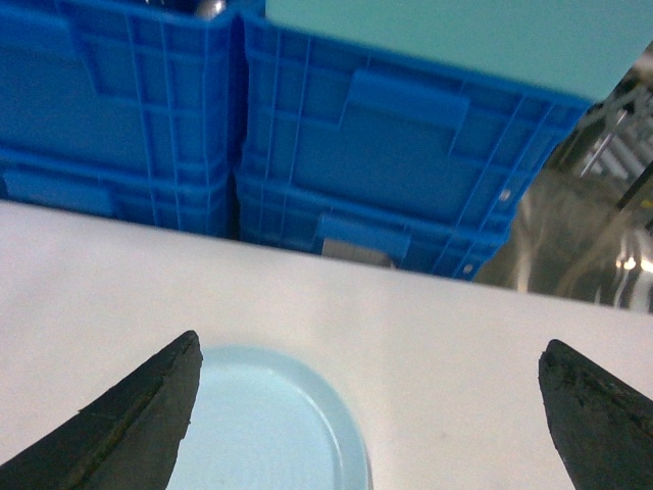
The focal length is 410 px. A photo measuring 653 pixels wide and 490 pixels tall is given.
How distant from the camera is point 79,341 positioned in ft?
1.07

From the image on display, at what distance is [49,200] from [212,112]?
0.20 m

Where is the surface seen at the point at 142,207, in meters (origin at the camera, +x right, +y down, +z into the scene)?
(-0.199, -0.049, 0.429)

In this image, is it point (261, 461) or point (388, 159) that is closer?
point (261, 461)

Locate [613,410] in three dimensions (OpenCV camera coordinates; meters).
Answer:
(0.053, 0.029, 0.076)

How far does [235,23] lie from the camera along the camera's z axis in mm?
344

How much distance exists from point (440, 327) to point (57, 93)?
41.1 cm

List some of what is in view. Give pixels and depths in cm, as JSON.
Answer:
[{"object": "blue tray", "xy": [259, 429], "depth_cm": 29.8}]

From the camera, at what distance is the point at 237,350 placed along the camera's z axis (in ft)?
1.13

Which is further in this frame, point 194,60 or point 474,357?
point 474,357

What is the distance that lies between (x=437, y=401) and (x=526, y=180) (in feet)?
0.77

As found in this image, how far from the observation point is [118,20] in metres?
0.31

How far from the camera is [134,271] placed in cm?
38.6

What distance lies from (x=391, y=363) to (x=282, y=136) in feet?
0.79

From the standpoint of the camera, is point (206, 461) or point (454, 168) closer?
point (206, 461)

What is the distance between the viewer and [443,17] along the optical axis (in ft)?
1.02

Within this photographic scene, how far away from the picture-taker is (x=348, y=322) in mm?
393

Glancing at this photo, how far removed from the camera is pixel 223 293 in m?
0.39
